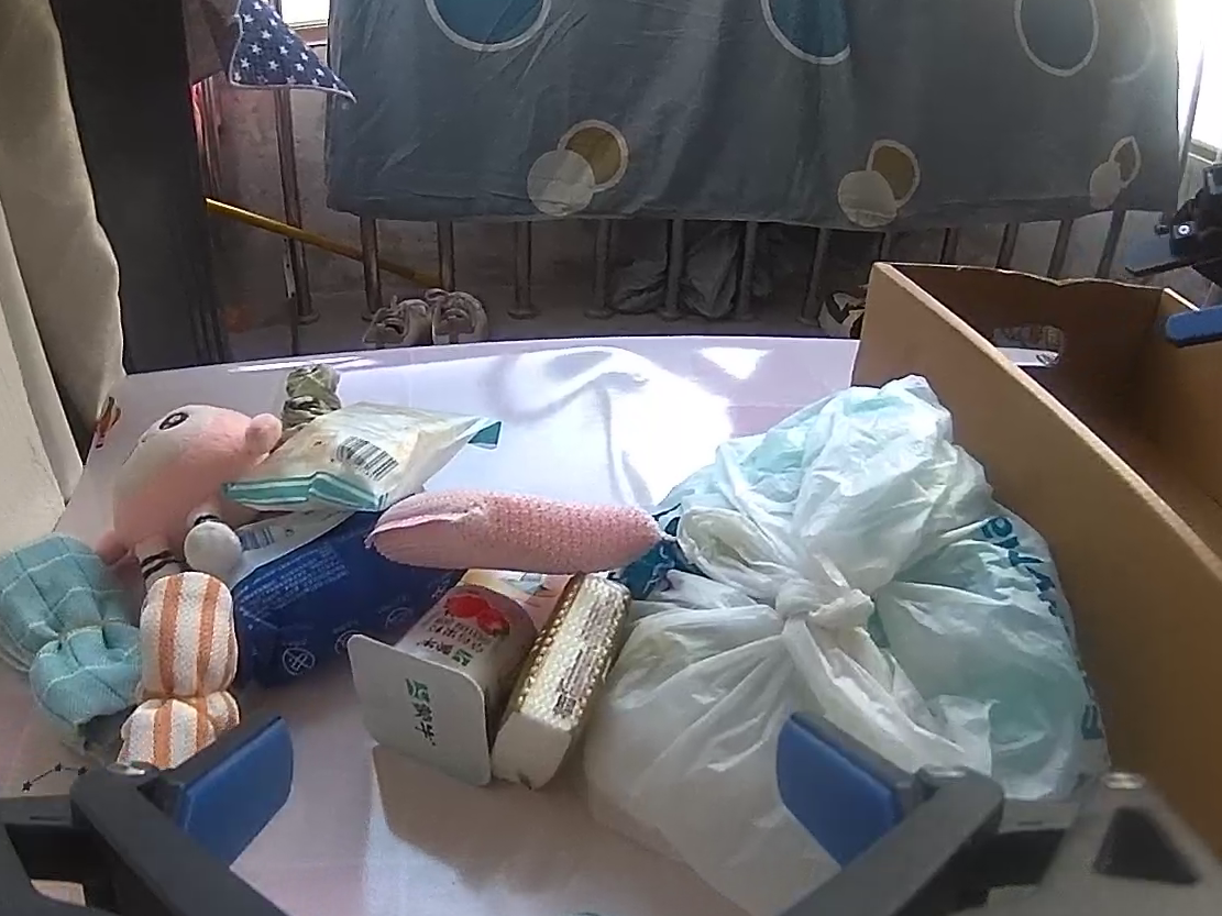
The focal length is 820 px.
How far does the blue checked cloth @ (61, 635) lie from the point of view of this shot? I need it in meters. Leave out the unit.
0.350
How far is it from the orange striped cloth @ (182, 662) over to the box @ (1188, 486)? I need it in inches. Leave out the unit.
25.6
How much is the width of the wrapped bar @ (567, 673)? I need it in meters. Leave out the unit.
0.029
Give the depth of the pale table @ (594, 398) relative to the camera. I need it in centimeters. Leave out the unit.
54.5
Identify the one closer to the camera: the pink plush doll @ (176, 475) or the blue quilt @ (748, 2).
pink plush doll
